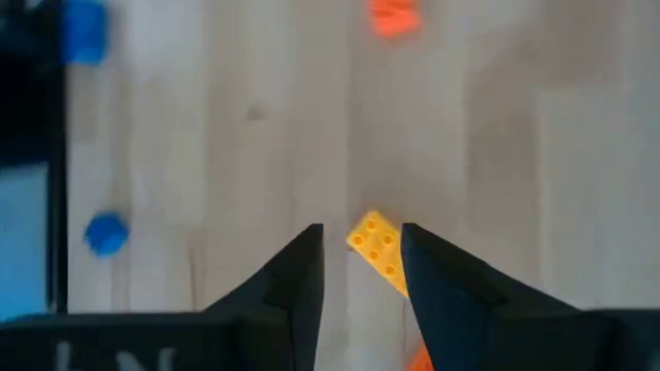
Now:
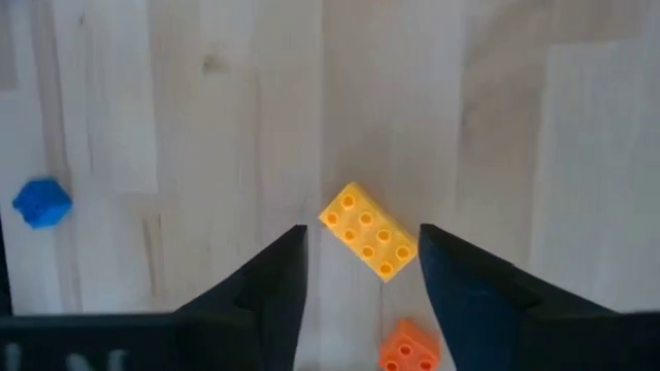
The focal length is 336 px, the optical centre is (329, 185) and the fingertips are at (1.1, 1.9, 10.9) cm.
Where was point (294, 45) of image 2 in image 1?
[324, 98]
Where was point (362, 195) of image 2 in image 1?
[383, 219]
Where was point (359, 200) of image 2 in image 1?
[380, 223]
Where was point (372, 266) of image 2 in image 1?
[394, 283]
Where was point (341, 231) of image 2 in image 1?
[366, 251]
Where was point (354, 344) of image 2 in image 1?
[381, 357]
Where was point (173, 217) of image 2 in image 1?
[216, 245]
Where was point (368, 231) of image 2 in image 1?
[390, 251]
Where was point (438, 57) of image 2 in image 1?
[444, 102]
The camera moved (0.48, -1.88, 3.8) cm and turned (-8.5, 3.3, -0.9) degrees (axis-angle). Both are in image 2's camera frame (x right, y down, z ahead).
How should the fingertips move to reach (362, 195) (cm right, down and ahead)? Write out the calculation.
In image 1: (383, 219)
Lens distortion: small
With the camera's turn undone = (383, 219) rotated by (8.5, -3.3, 0.9) degrees = (363, 170)
Shift in y = 170 - 195 = -25 px
Pixels from centre = 170 - 185 = -15 px
Depth = (focal length * move down - pixels from centre * move ahead) / shift = (336 * (-1.88) - (-15) * 3.8) / (-25) = (-631.68 - (-57)) / (-25) = -574.68 / (-25) = 23.0 cm
Right of the camera = (x - centre x) * depth / focal length = (362 - 329) * 23.0 / 336 = 2.3 cm
Down from the camera = (y - centre y) * depth / focal length = (195 - 185) * 23.0 / 336 = 0.7 cm
From the fingertips = (right, down, depth) - fingertips = (2.3, 0.7, 23.0) - (1.1, 1.9, 10.9) = (1.2, -1.2, 12.1) cm
Is that point where the fingertips would close? no
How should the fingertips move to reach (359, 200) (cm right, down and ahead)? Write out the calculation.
In image 1: (380, 223)
Lens distortion: small
With the camera's turn undone = (380, 223) rotated by (8.5, -3.3, 0.9) degrees = (360, 174)
Shift in y = 174 - 200 = -26 px
Pixels from centre = 174 - 185 = -11 px
Depth = (focal length * move down - pixels from centre * move ahead) / shift = (336 * (-1.88) - (-11) * 3.8) / (-26) = (-631.68 - (-41.8)) / (-26) = -589.88 / (-26) = 22.7 cm
Right of the camera = (x - centre x) * depth / focal length = (359 - 329) * 22.7 / 336 = 2.0 cm
Down from the camera = (y - centre y) * depth / focal length = (200 - 185) * 22.7 / 336 = 1.0 cm
From the fingertips = (right, down, depth) - fingertips = (2.0, 1.0, 22.7) - (1.1, 1.9, 10.9) = (0.9, -0.9, 11.8) cm
Is that point where the fingertips would close? no
